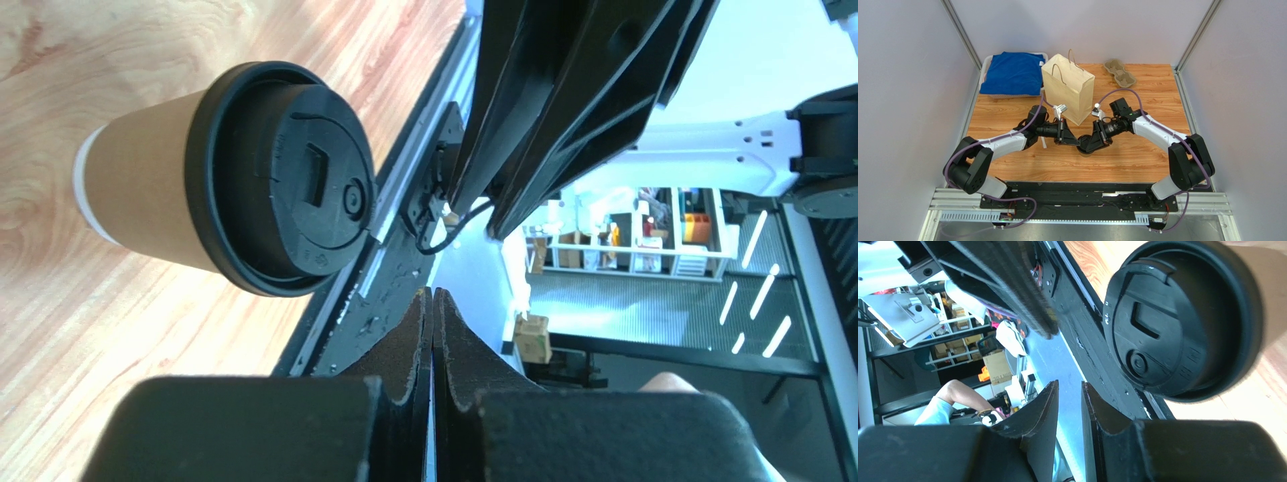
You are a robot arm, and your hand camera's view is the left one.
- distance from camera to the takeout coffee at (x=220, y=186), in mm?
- It's about 138 mm away.
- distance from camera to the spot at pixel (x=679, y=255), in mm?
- It's about 3916 mm away.
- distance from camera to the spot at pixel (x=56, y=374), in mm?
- It's about 174 mm away.
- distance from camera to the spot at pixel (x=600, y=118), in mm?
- It's about 163 mm away.
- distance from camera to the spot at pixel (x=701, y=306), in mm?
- It's about 3829 mm away.
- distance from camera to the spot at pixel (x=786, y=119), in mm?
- It's about 364 mm away.
